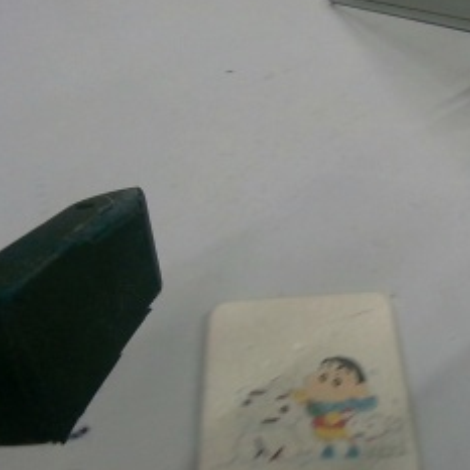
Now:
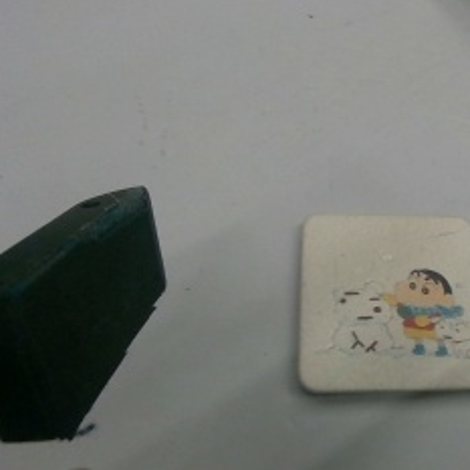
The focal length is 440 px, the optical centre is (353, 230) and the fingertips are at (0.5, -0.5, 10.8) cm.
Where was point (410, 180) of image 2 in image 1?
[326, 252]
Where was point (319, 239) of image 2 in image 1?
[225, 331]
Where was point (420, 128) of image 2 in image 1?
[340, 190]
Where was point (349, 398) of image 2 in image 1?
out of view
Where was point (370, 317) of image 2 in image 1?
[276, 419]
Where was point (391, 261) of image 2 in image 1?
[301, 351]
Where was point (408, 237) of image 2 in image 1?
[320, 320]
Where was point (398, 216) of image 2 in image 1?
[311, 297]
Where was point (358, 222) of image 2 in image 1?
[267, 309]
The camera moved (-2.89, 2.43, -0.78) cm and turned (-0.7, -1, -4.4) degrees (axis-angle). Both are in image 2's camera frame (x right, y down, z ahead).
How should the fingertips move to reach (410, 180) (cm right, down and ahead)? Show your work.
In image 1: (326, 252)
Lens distortion: small
With the camera's turn undone = (326, 252) rotated by (0.7, 1, 4.4) degrees = (332, 245)
Shift in x = 332 - 410 = -78 px
Pixels from centre = 332 - 353 = -21 px
Depth = (focal length * move right - pixels from centre * move ahead) / shift = (440 * (-2.89) - (-21) * (-0.78)) / (-78) = (-1271.6 - 16.38) / (-78) = -1287.98 / (-78) = 16.5 cm
Right of the camera = (x - centre x) * depth / focal length = (410 - 353) * 16.5 / 440 = 2.1 cm
Down from the camera = (y - centre y) * depth / focal length = (180 - 230) * 16.5 / 440 = -1.9 cm
Offset = (right, down, depth) - fingertips = (2.1, -1.9, 16.5) - (0.5, -0.5, 10.8) = (1.6, -1.4, 5.7) cm
Would the fingertips close on that exact spot? no
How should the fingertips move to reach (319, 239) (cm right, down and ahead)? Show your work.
In image 1: (225, 331)
Lens distortion: small
With the camera's turn undone = (225, 331) rotated by (0.7, 1, 4.4) degrees = (227, 315)
Shift in x = 227 - 319 = -92 px
Pixels from centre = 227 - 353 = -126 px
Depth = (focal length * move right - pixels from centre * move ahead) / shift = (440 * (-2.89) - (-126) * (-0.78)) / (-92) = (-1271.6 - 98.28) / (-92) = -1369.88 / (-92) = 14.9 cm
Right of the camera = (x - centre x) * depth / focal length = (319 - 353) * 14.9 / 440 = -1.2 cm
Down from the camera = (y - centre y) * depth / focal length = (239 - 230) * 14.9 / 440 = 0.3 cm
Offset = (right, down, depth) - fingertips = (-1.2, 0.3, 14.9) - (0.5, -0.5, 10.8) = (-1.7, 0.8, 4.1) cm
Would the fingertips close on that exact spot? no
